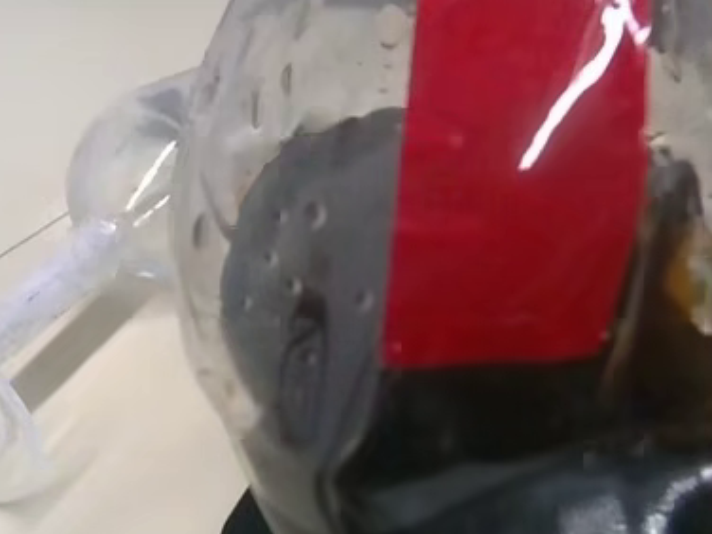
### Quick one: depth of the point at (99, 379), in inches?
9.7

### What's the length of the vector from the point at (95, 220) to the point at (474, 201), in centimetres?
21.3

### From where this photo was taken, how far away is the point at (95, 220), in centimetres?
25.5

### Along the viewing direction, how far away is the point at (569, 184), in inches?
2.5

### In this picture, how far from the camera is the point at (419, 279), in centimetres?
6.8

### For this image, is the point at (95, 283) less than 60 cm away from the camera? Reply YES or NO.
YES

